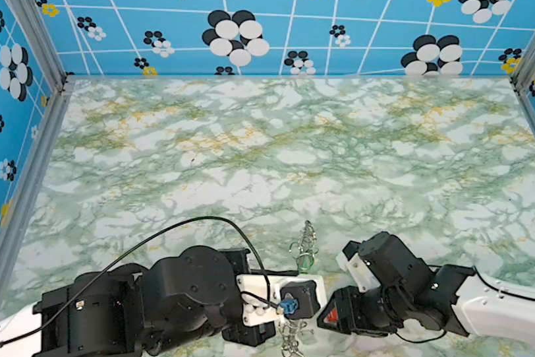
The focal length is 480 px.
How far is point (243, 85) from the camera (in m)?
1.21
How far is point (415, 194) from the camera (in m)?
1.01
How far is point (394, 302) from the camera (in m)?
0.71
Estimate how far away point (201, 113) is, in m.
1.16
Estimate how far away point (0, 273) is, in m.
0.93
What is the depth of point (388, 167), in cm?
105.9
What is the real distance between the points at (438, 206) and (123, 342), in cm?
74.1
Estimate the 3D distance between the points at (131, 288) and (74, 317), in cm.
5.6
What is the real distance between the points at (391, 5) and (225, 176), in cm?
53.7
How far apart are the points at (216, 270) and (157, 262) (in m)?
0.05
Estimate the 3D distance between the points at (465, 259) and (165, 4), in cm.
81.9
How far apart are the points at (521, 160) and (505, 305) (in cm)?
60.3
